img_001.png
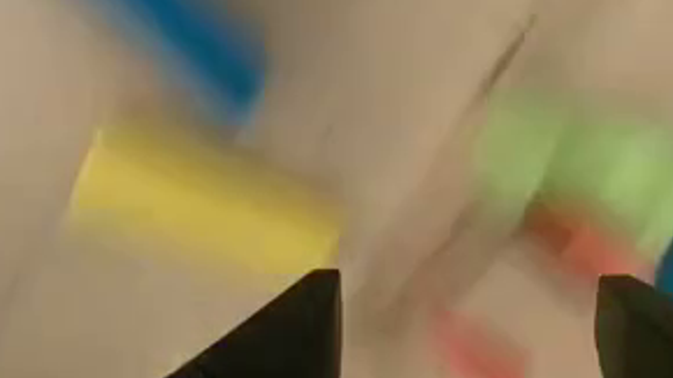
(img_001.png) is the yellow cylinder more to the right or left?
Left

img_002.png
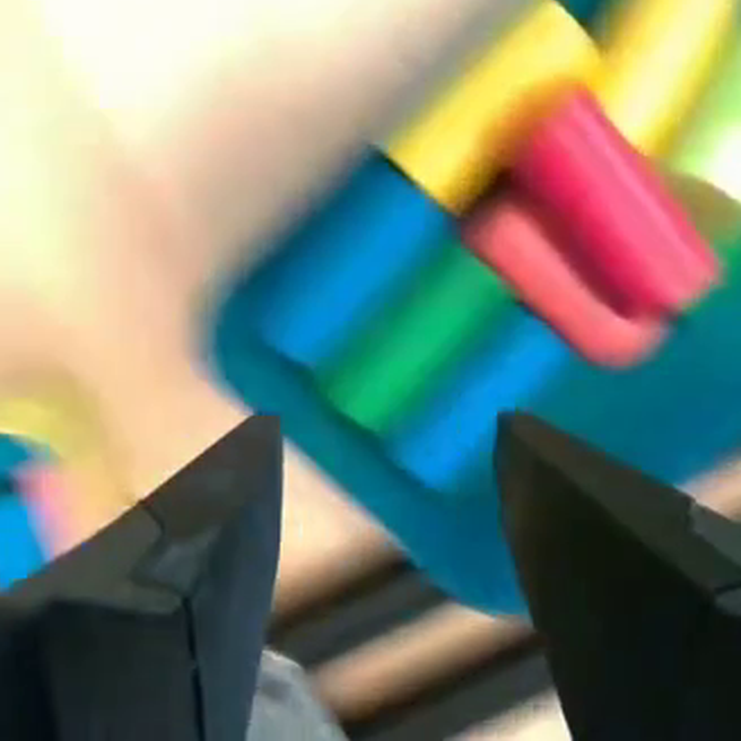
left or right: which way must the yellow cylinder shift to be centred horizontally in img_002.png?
Left

